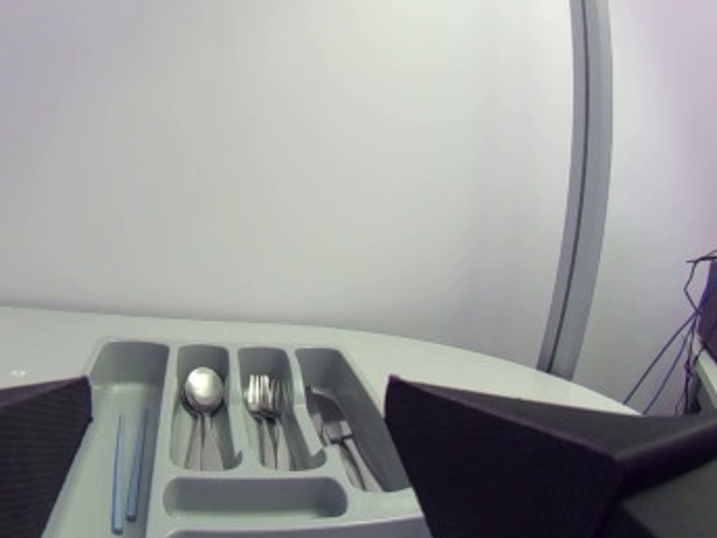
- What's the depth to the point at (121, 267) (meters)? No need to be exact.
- Somewhere near 0.72 m.
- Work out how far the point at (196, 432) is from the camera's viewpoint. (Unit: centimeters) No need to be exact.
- Looks like 41 cm.
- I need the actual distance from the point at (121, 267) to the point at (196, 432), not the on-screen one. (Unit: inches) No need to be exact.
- Close to 17 in.
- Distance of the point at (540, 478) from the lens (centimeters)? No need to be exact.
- Close to 6 cm.
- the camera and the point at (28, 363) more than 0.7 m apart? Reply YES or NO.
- NO.
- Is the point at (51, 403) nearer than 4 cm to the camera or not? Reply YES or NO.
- NO.
